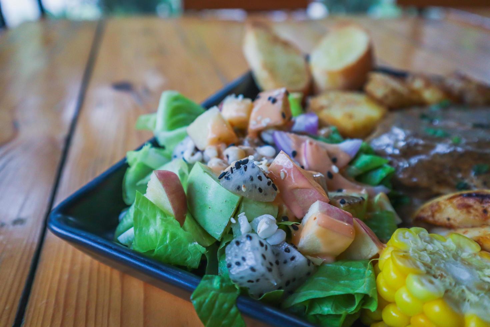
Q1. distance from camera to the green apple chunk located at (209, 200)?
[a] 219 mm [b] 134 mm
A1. a

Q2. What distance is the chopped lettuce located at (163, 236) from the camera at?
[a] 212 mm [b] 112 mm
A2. a

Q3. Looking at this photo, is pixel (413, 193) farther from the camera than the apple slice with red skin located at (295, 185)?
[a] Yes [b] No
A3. a

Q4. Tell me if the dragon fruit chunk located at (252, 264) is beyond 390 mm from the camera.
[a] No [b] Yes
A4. a

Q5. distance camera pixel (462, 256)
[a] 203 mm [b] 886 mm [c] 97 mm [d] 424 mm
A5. a

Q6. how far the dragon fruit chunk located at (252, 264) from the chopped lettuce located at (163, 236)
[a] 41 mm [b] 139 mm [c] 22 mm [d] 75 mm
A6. a

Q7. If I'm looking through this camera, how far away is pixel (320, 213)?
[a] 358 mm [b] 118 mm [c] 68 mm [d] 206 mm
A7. d

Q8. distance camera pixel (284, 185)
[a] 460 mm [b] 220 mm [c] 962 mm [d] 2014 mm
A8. b

